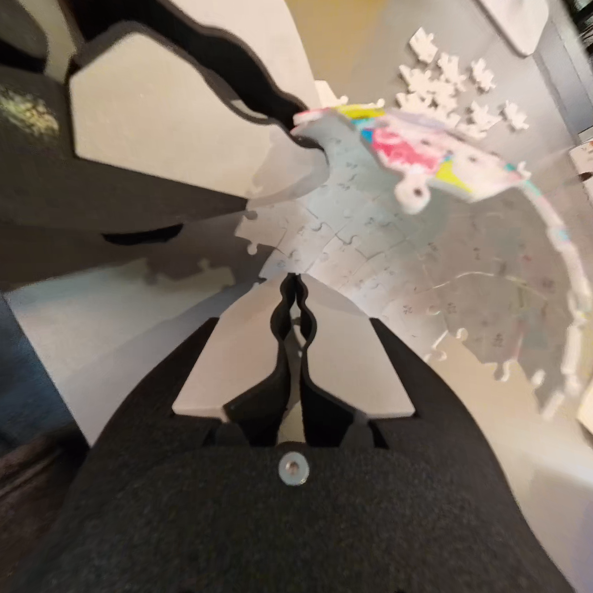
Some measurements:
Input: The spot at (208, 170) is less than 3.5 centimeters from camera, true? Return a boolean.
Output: False
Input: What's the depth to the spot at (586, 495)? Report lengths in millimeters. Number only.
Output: 223
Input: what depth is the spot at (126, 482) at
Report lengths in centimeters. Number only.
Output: 5.0
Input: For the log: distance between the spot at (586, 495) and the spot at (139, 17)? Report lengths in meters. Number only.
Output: 0.417
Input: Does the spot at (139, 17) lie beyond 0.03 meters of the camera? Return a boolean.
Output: True
